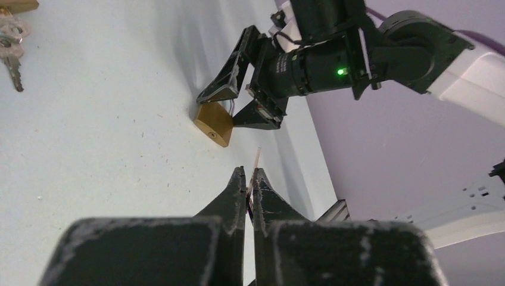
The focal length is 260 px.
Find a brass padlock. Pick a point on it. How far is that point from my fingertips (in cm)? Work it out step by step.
Where the fingertips would meet: pixel (251, 176), depth: about 14.9 cm
Brass padlock: pixel (212, 120), depth: about 36.3 cm
Forward = object depth - fingertip depth = 36.3 - 14.9 = 21.4 cm
Right of the fingertips: about -5.7 cm
Down from the fingertips: about -5.1 cm
Straight-line distance = sqrt(forward^2 + right^2 + down^2) = sqrt(21.4^2 + (-5.7)^2 + (-5.1)^2) = 22.7 cm
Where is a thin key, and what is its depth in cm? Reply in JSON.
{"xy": [15, 68], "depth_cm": 20.3}
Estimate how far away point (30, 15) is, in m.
0.224
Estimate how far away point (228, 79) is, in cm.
32.6
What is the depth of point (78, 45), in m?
0.251
